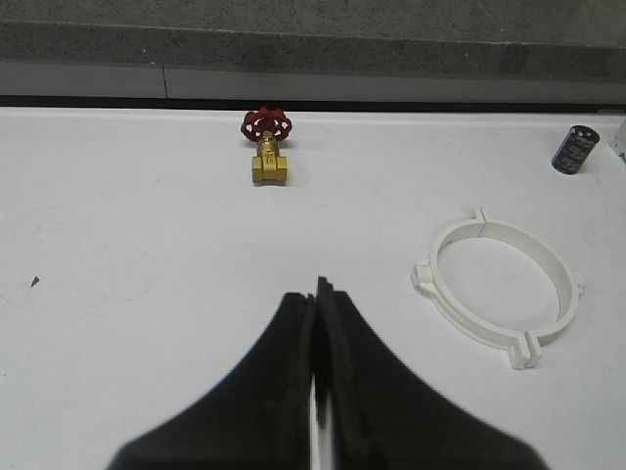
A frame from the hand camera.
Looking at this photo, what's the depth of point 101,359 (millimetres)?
approx. 337 mm
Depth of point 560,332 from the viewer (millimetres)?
approx. 388 mm
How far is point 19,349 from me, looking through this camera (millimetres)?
approx. 337 mm
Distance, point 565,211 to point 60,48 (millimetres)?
approx. 524 mm
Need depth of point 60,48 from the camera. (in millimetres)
approx. 469 mm
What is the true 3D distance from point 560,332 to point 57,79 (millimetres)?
approx. 533 mm
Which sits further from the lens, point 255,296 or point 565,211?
point 565,211
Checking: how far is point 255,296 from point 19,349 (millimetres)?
approx. 168 mm
